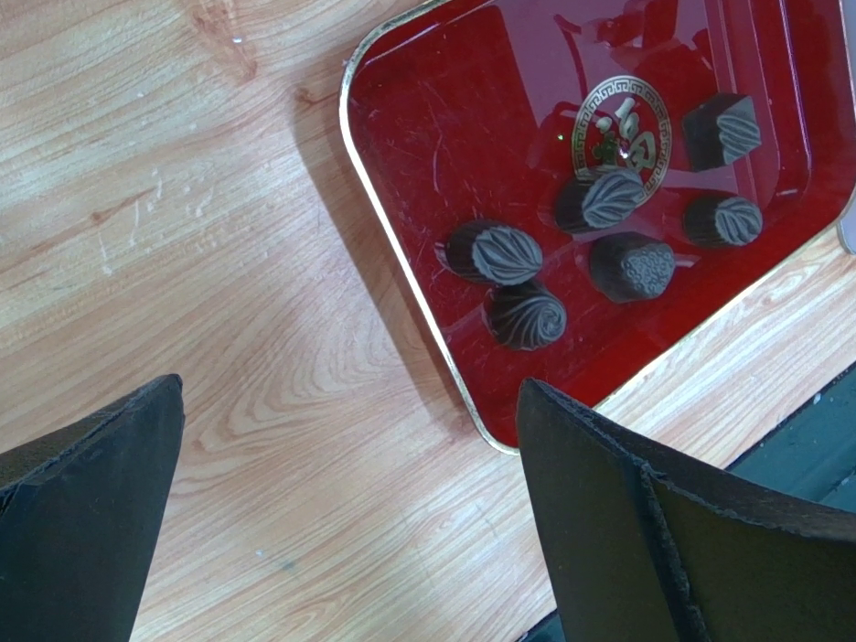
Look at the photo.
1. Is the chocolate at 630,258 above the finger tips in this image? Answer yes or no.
yes
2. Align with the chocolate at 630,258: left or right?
right
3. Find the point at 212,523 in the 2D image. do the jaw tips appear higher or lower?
higher
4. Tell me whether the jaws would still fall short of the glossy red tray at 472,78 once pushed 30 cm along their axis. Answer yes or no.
no
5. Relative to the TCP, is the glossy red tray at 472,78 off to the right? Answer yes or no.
yes
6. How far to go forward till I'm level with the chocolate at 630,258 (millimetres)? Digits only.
94
